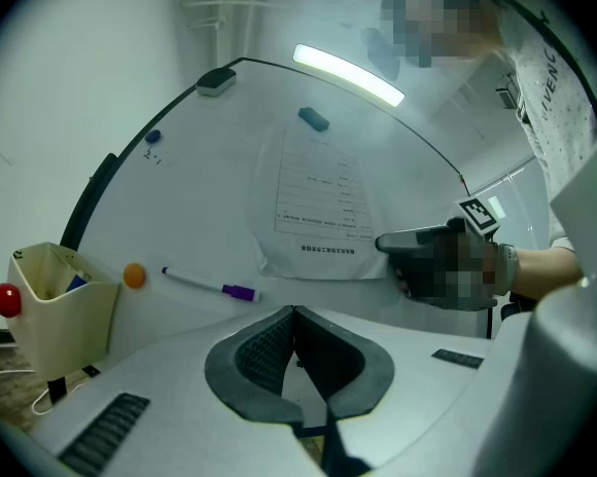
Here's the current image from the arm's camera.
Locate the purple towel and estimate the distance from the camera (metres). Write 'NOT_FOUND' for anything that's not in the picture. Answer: NOT_FOUND
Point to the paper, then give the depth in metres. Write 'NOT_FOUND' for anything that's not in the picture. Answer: x=317, y=202, 0.232 m
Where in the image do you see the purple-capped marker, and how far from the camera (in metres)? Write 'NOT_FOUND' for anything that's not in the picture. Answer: x=211, y=285, 0.160 m
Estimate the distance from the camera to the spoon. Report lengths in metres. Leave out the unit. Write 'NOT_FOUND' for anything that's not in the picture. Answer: NOT_FOUND
